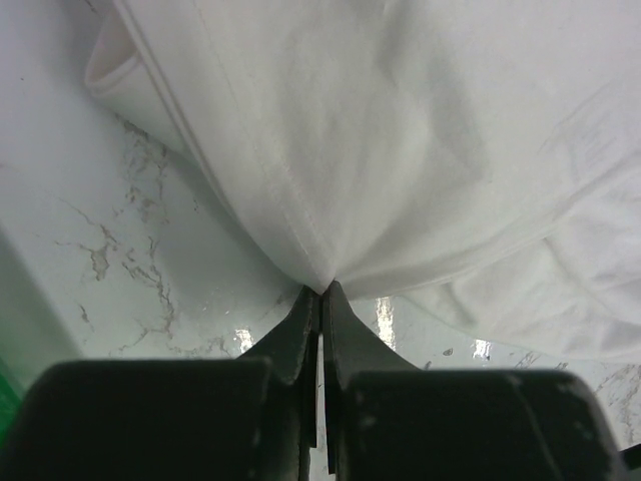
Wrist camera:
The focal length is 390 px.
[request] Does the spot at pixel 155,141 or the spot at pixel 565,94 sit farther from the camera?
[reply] The spot at pixel 565,94.
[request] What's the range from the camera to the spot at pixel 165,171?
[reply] 4.6 inches.
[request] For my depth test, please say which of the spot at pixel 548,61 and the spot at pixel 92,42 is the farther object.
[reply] The spot at pixel 548,61.
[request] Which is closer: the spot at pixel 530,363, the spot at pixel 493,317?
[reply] The spot at pixel 493,317.
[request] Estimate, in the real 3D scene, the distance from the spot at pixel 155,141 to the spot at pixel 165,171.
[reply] 0.4 inches.
